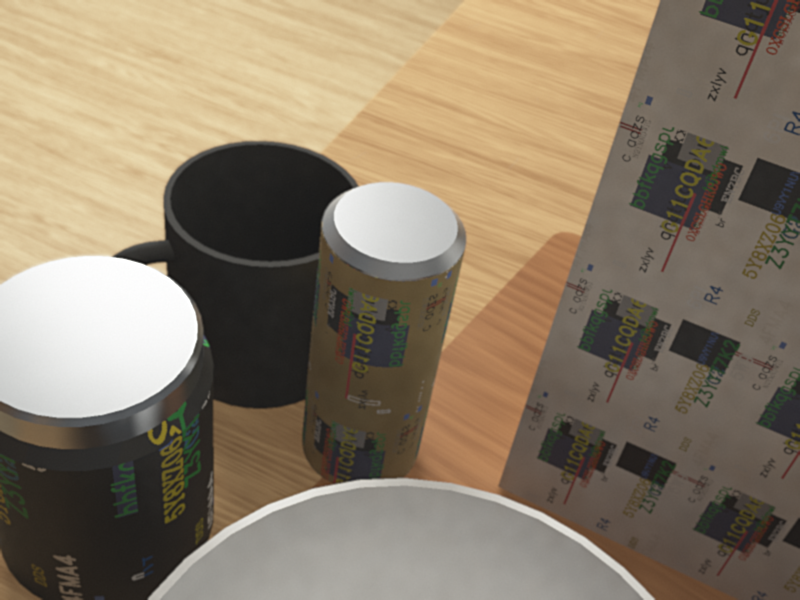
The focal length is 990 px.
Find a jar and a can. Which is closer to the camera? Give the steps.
Jar: pixel (102, 429), depth ≈ 30.7 cm
Can: pixel (378, 329), depth ≈ 36.0 cm
Comparison: 30.7 < 36.0
Closer to the camera: jar
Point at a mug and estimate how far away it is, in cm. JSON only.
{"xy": [243, 296], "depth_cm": 41.0}
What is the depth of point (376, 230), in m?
0.353
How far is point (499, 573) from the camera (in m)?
0.361
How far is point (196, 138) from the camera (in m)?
1.663
